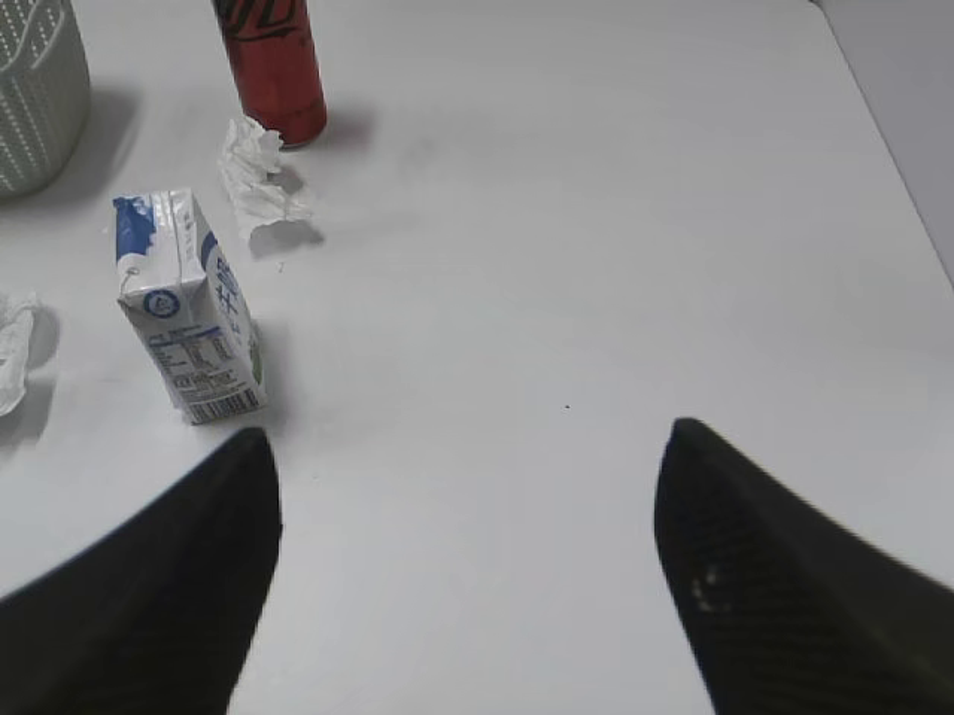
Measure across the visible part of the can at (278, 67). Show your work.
Real span ≈ 5.2 cm
Opposite edges: (235, 76), (315, 60)
Span in the image = √((315 - 235)² + (76 - 60)²) = 82 px
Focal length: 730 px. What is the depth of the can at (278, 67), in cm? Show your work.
Distance = focal length · real span / span in the image = 730 · 5.2 / 82 = 46.3 cm
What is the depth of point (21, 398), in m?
0.383
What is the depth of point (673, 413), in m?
0.374
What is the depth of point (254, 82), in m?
0.472
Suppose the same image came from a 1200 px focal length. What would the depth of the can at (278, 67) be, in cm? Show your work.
Distance = focal length · real span / span in the image = 1200 · 5.2 / 82 = 76.1 cm
